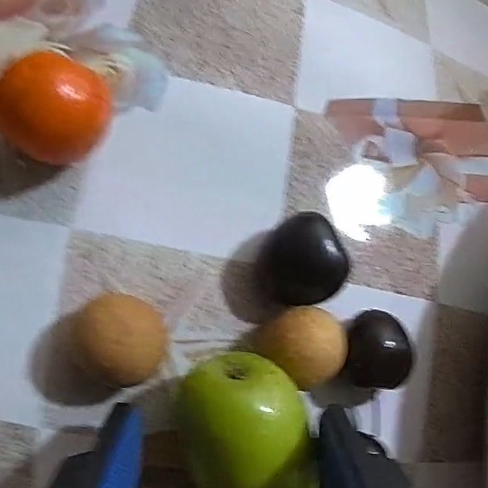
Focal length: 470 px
### Would the small round tan fruit at column 120, row 330 be in the half of this photo touching the neighbouring image if the neighbour went on the right?
No

### If the aim is to nudge the green fruit at column 244, row 427 so it ends up further from the small round tan fruit at column 120, row 330, should the gripper contact the green fruit at column 244, row 427 on its right or left side from the camera's perspective?
Left

